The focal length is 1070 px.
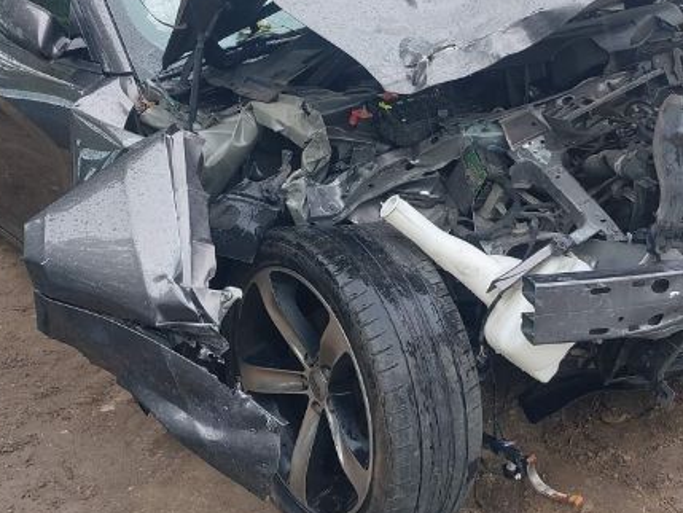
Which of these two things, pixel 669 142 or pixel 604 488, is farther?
pixel 604 488

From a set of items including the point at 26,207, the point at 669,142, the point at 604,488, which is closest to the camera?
the point at 669,142

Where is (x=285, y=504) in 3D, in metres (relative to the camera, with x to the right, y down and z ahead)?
(-0.15, 0.69, 3.04)

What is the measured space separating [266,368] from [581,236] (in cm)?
102

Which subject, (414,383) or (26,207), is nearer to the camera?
(414,383)

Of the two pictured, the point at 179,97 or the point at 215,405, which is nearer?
the point at 215,405

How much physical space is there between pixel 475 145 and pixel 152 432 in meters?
1.56

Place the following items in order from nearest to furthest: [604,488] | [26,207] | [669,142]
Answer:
1. [669,142]
2. [604,488]
3. [26,207]

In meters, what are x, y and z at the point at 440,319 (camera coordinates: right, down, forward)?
(0.24, 0.15, 2.64)

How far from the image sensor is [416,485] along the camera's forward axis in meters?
2.65

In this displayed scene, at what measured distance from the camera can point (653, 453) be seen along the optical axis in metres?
3.16

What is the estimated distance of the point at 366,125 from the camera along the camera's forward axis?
3081 mm

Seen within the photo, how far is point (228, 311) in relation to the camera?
2750 mm

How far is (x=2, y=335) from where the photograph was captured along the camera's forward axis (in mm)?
4515

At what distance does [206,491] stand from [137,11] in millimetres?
1551

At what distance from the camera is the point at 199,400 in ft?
9.06

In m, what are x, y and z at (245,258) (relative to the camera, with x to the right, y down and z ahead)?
(-0.26, 0.01, 2.98)

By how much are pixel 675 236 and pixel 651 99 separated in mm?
443

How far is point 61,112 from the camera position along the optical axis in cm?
346

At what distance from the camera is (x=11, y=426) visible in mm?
3850

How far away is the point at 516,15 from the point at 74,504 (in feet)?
6.56

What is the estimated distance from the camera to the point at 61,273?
2910 millimetres

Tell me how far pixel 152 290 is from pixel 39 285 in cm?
51
